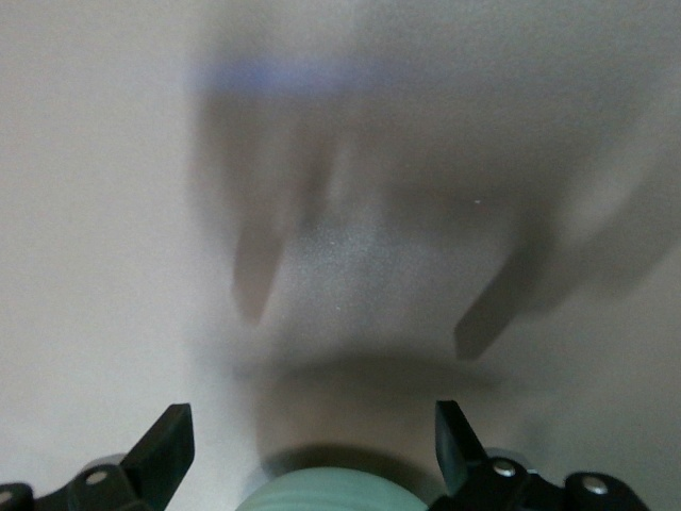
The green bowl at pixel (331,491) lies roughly 5 cm from the fingertips.
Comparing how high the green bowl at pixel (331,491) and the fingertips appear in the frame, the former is lower.
